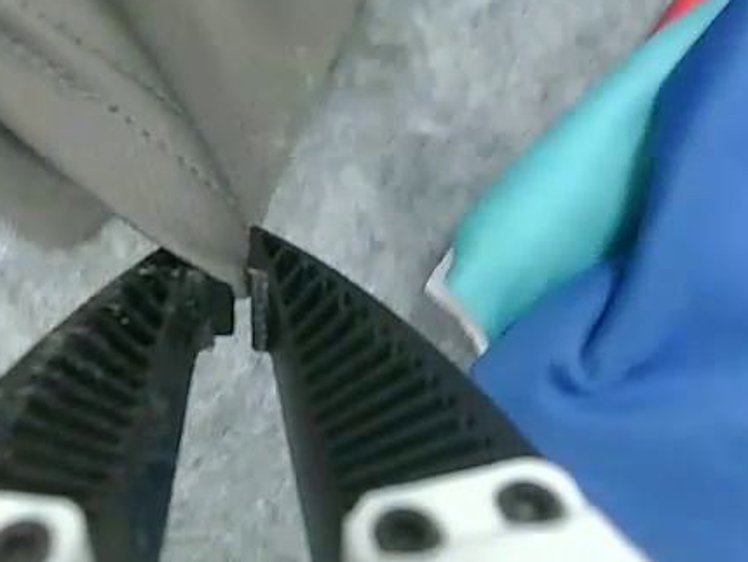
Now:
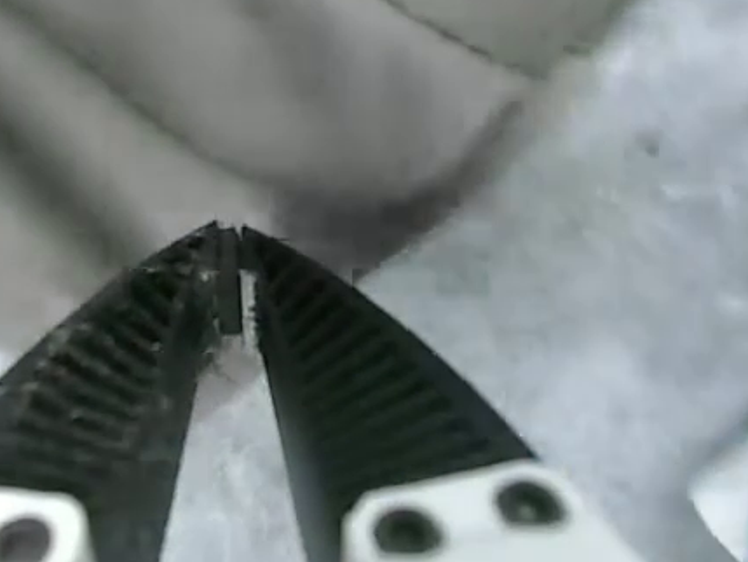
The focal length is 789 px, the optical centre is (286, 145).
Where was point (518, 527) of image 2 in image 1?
on the gripper
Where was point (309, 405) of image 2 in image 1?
on the gripper
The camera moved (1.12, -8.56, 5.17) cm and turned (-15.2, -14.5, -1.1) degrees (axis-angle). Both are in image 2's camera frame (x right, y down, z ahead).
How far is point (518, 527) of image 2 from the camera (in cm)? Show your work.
In image 1: it moves with the camera, so can't triangulate
Estimated depth ≈ 7.6 cm
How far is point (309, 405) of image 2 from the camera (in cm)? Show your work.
In image 1: it moves with the camera, so can't triangulate
Estimated depth ≈ 9.5 cm
